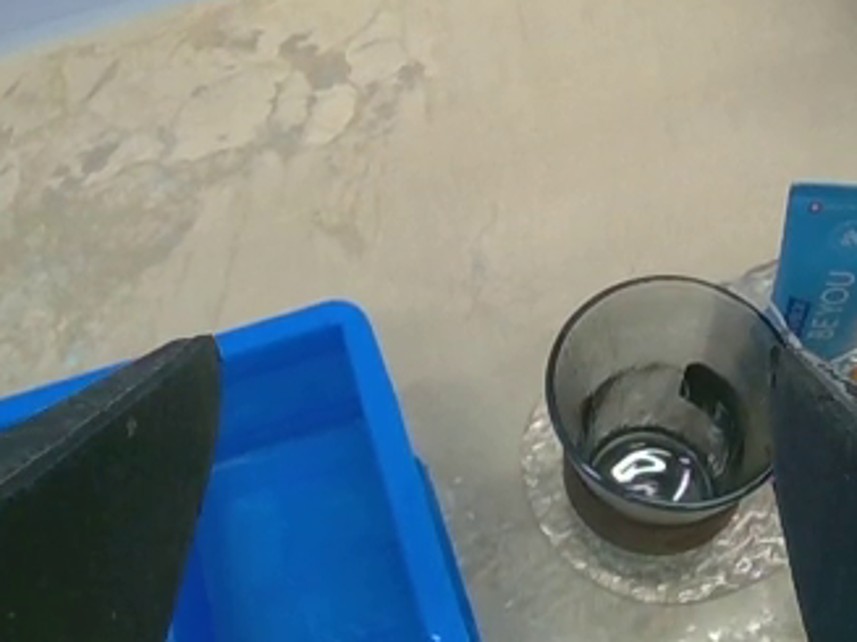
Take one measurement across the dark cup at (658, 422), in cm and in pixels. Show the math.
Actual size ≈ 9.6 cm
Edges: (644, 551), (675, 278)
Size in pixels = √((675 − 644)² + (551 − 278)²) = 275 px
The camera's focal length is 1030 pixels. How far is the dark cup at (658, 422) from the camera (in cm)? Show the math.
Depth = focal length × actual size / size in pixels = 1030 × 9.6 / 275 = 36.0 cm
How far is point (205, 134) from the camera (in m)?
0.533
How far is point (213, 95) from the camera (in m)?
0.549
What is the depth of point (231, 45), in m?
0.570
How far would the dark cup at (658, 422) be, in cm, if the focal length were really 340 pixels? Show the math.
Depth = focal length × actual size / size in pixels = 340 × 9.6 / 275 = 11.9 cm
